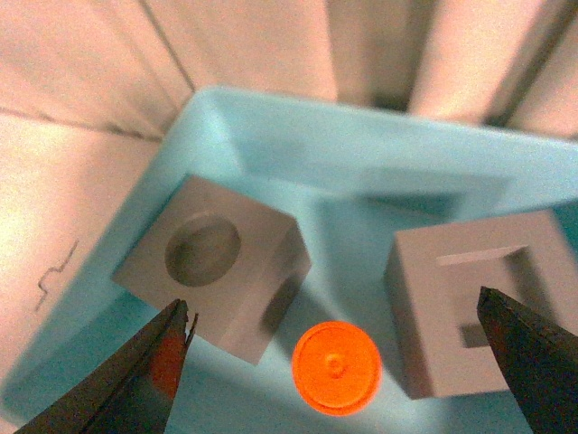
After turning the image 90 degrees clockwise, is the orange cylinder at (336, 367) above or below the round-recess cube at (216, 262)?
=> below
To widen the gap between the orange cylinder at (336, 367) and the round-recess cube at (216, 262) by moving only the orange cylinder at (336, 367), should it be shoved right or left in the image?
=> right
Held at the same distance in front of a wrist camera, which would block more of the view, the round-recess cube at (216, 262) or the orange cylinder at (336, 367)?
=> the round-recess cube
If the photo is trimmed a little at a time from the bottom, which of the round-recess cube at (216, 262) or the orange cylinder at (336, 367) gets cut off first?
=> the orange cylinder
